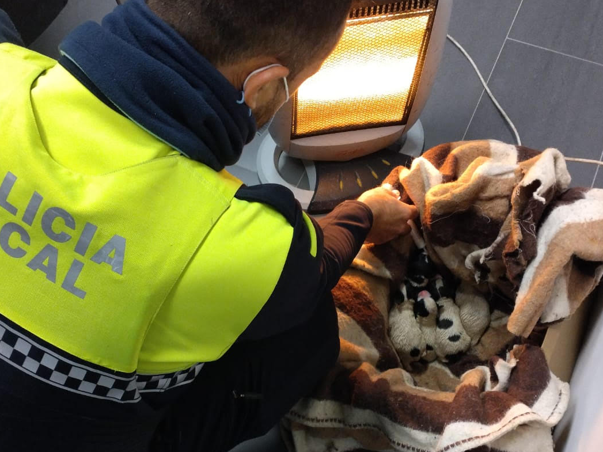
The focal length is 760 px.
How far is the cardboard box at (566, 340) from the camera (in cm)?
141.3
